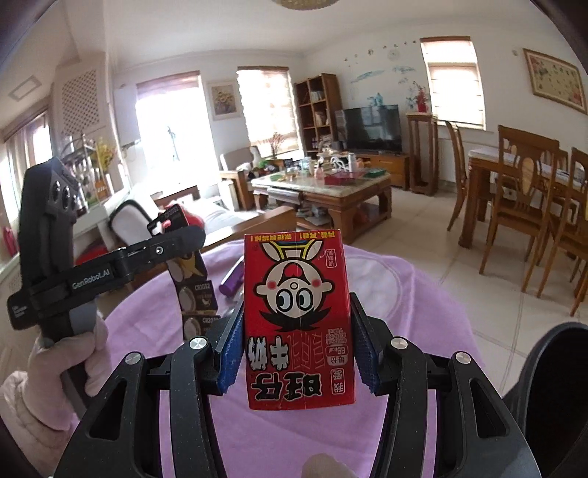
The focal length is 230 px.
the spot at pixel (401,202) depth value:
8.1 ft
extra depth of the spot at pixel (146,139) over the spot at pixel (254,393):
7.9 ft
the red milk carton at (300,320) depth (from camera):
0.3 ft
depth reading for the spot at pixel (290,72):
11.4 ft
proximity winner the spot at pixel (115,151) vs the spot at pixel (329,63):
the spot at pixel (115,151)
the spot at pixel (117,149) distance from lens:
4.9 ft
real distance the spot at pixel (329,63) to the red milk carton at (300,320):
15.1 ft
